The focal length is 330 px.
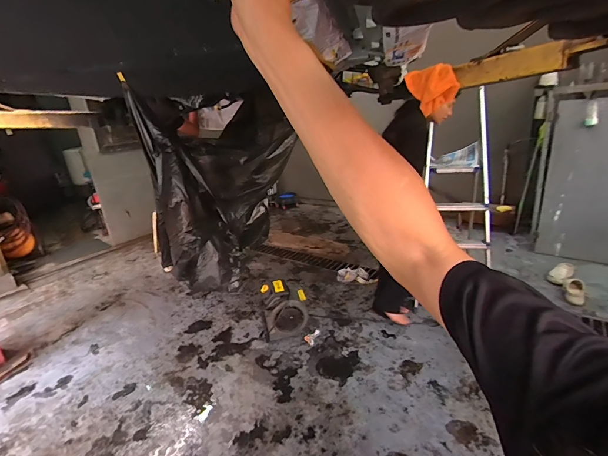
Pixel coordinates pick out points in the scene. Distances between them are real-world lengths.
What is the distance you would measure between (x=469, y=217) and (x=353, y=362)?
5.465ft

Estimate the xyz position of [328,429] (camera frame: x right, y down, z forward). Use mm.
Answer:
(98, 792, 1286)

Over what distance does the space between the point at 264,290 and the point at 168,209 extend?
941mm

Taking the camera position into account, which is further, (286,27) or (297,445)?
(297,445)

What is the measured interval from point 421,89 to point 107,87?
1500 mm

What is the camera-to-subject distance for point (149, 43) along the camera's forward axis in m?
1.77

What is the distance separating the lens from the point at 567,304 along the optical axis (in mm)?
1810

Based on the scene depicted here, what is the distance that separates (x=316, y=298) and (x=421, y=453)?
3.484 ft

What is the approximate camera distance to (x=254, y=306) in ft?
6.91

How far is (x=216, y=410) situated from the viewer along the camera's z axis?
1.41 meters

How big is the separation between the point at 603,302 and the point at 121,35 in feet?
9.47

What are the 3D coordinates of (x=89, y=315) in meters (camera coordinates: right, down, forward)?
(-1.395, 0.571, 2.128)

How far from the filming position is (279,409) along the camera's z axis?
4.568 ft

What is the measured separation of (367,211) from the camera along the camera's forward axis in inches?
13.12

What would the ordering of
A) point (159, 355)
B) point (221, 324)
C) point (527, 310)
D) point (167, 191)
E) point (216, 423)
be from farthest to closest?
point (221, 324) → point (159, 355) → point (216, 423) → point (167, 191) → point (527, 310)

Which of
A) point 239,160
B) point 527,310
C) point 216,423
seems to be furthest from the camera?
point 216,423

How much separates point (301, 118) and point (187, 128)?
2.39 metres

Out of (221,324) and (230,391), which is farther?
(221,324)

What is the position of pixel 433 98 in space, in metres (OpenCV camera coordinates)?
(0.461, -0.461, 1.164)

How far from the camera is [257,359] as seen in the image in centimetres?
166.5

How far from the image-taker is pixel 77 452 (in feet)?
4.16

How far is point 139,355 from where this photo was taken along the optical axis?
176.0 centimetres
